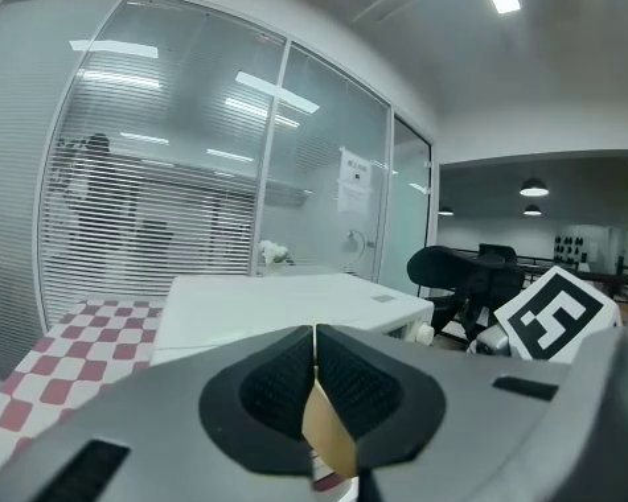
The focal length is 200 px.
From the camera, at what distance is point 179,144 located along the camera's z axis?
719mm

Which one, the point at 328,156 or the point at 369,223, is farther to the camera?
the point at 369,223

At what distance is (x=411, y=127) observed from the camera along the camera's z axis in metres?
1.678

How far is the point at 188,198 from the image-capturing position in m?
0.795

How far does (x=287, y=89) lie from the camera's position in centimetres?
93.7

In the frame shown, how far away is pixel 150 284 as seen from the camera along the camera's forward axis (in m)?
0.750

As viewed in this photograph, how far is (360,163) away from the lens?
133.8 cm

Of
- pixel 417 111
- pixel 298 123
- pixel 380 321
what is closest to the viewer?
pixel 380 321

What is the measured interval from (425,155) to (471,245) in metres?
3.981

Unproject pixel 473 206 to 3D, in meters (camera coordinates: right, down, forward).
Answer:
(4.088, -1.003, 4.231)

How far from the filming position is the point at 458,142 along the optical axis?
71.41 inches

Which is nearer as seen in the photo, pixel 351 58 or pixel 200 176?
pixel 200 176

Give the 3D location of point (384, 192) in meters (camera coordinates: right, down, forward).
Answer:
(0.575, -0.469, 1.526)

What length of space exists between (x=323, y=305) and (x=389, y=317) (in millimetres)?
99

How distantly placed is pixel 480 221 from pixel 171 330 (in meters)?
6.079

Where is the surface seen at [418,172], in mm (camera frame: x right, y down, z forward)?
(1137, -821, 1903)

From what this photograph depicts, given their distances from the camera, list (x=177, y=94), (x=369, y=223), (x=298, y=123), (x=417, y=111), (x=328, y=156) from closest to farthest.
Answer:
1. (x=177, y=94)
2. (x=298, y=123)
3. (x=328, y=156)
4. (x=369, y=223)
5. (x=417, y=111)

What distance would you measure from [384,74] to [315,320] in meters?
2.103

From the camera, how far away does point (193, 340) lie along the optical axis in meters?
0.169

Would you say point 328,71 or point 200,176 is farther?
point 328,71

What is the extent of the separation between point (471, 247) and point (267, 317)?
19.727ft

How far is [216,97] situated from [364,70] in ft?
4.098

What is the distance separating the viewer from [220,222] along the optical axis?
2.932 feet
